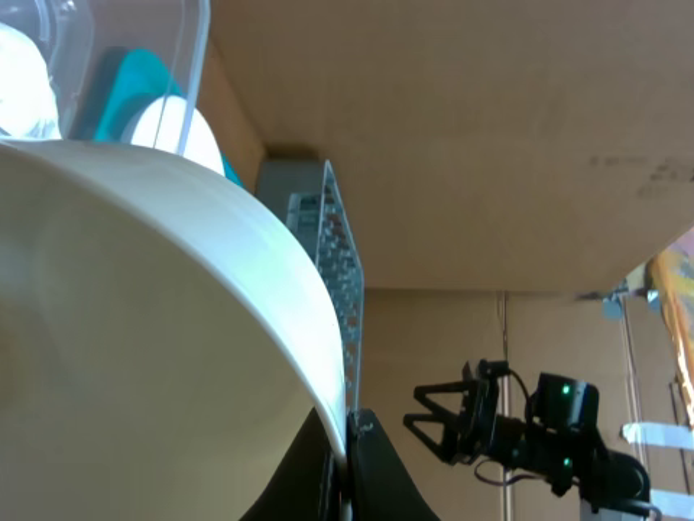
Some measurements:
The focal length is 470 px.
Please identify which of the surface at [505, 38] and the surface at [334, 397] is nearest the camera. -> The surface at [334, 397].
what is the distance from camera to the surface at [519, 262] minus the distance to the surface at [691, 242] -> -0.187 meters.
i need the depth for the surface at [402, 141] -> 0.704 meters.
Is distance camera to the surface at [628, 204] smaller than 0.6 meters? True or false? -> False.
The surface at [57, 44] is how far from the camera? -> 0.302 meters.
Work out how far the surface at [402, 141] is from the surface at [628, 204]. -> 0.426 meters.
